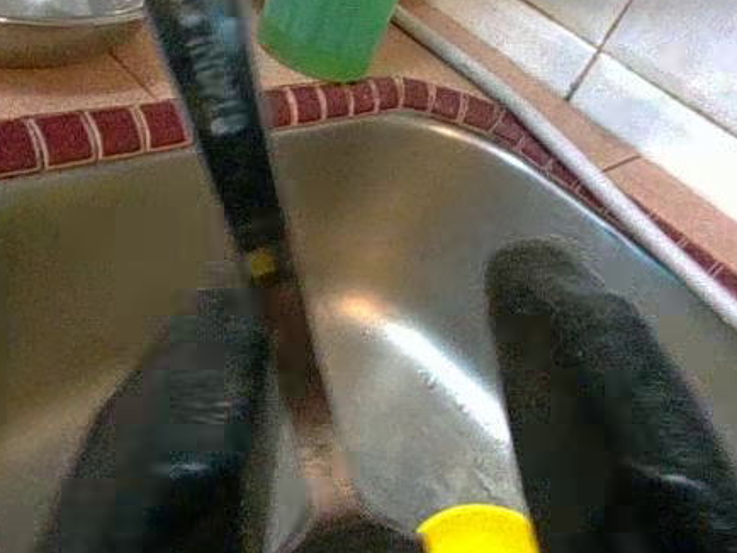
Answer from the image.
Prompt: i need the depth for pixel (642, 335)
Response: Pixel (642, 335) sits about 7.5 cm away.

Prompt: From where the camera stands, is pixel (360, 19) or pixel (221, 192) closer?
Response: Pixel (221, 192) is closer to the camera.

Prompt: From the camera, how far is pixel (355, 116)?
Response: Roughly 32.4 cm.

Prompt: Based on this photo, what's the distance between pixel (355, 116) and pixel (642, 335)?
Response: Straight line: 26.6 cm.

